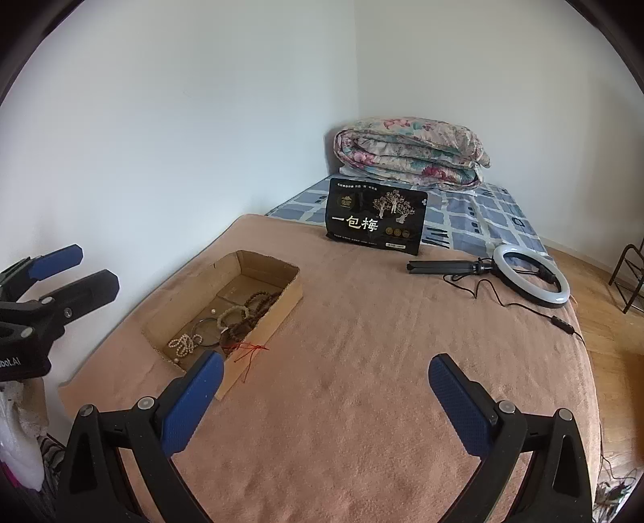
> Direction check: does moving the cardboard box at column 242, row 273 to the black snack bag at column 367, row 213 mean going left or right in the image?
right
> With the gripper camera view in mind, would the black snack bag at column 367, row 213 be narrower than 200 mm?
yes
